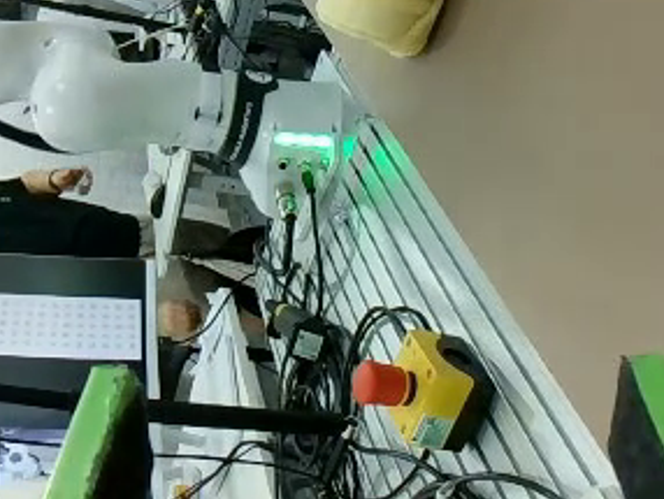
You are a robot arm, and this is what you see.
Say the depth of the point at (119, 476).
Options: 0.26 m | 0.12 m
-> 0.12 m
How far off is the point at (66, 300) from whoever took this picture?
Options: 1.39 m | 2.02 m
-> 1.39 m
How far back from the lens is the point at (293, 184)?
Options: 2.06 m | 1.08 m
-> 1.08 m
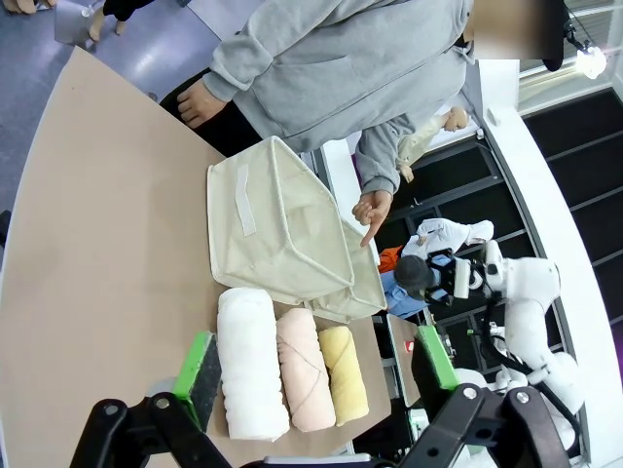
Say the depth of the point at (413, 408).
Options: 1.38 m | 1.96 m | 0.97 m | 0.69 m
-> 1.96 m
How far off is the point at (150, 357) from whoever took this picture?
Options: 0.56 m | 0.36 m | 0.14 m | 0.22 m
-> 0.36 m
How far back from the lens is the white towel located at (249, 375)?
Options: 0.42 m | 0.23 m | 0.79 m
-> 0.42 m
